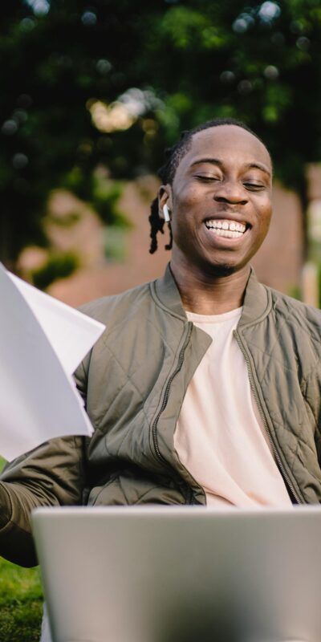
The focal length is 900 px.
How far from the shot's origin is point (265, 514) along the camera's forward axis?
4.22 ft

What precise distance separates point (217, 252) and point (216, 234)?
0.15 feet

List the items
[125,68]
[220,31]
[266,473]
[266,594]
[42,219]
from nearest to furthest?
[266,594], [266,473], [220,31], [125,68], [42,219]

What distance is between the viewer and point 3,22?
1411cm

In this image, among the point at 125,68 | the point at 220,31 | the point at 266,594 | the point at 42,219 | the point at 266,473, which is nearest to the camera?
the point at 266,594

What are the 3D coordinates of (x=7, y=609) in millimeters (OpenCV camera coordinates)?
(-559, 1055, 3295)

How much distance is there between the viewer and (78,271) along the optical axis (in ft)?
59.0

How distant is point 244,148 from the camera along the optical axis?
7.48 ft

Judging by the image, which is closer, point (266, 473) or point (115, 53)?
point (266, 473)

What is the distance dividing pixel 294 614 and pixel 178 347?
2.97 ft

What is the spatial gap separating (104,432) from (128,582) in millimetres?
859

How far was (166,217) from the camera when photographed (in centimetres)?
246

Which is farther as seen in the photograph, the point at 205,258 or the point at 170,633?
the point at 205,258

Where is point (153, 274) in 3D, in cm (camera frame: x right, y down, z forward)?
(-18, -120, 2341)

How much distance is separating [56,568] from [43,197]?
15259 millimetres

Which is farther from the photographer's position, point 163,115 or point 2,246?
point 2,246

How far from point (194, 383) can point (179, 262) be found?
14.4 inches

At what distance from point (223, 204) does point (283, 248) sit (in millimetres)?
20868

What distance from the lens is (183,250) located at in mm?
2338

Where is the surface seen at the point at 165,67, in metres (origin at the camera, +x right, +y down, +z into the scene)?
(0.07, -3.54, 12.58)

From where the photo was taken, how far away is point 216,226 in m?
2.24

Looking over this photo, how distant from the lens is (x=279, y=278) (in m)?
23.1

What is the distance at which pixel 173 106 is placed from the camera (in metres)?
11.7
